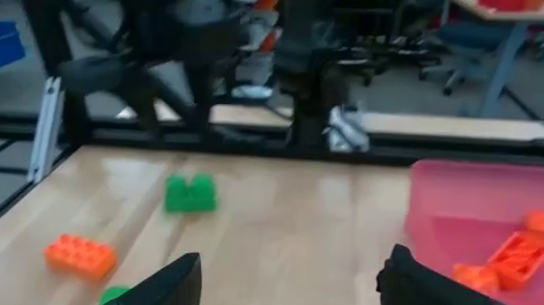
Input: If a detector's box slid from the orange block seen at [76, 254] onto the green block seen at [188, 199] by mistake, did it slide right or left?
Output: right
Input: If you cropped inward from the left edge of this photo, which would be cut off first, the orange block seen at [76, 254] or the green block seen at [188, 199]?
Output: the orange block
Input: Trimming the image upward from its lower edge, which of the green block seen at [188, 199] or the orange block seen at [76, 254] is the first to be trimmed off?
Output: the orange block
